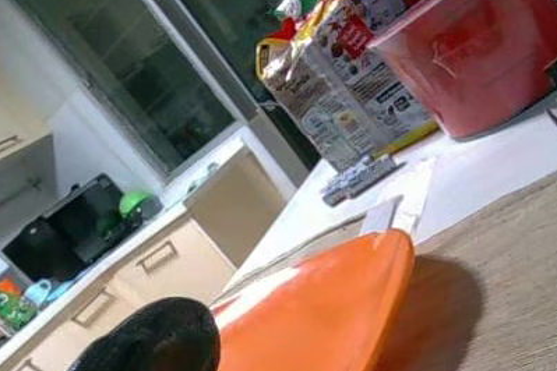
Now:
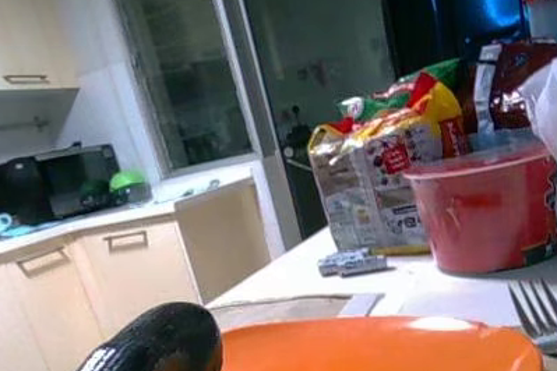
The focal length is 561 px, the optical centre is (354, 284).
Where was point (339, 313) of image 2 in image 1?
[354, 237]
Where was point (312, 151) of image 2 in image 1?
[263, 75]
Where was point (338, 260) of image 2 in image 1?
[340, 181]
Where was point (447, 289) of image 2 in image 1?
[472, 156]
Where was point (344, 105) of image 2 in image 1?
[280, 10]
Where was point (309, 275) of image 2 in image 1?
[317, 213]
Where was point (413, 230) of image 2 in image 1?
[409, 111]
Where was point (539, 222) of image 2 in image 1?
[553, 25]
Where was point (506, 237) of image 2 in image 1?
[518, 63]
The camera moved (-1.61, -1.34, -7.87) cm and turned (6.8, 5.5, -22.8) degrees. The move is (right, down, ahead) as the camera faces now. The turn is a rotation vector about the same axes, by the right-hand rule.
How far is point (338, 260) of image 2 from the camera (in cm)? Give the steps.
Match in image 1: (340, 181)
Lens distortion: small
With the camera's turn undone = (340, 181) rotated by (-6.8, -5.5, 22.8) degrees = (315, 239)
Shift in x = 315 − 338 = -23 px
Pixels from centre = 315 − 354 = -39 px
Depth = (focal length × move right − pixels from centre × move ahead) ÷ shift = (561 × (-1.61) − (-39) × (-7.87)) ÷ (-23) = (-903.21 − 306.93) ÷ (-23) = -1210.14 ÷ (-23) = 52.6 cm
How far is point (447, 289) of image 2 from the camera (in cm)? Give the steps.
Match in image 1: (472, 156)
Lens distortion: small
With the camera's turn undone = (472, 156) rotated by (-6.8, -5.5, 22.8) degrees = (443, 268)
Shift in y = 268 − 289 = -21 px
Pixels from centre = 268 − 284 = -16 px
Depth = (focal length × move down − pixels from centre × move ahead) ÷ shift = (561 × (-1.34) − (-16) × (-7.87)) ÷ (-21) = (-751.74 − 125.92) ÷ (-21) = -877.66 ÷ (-21) = 41.8 cm
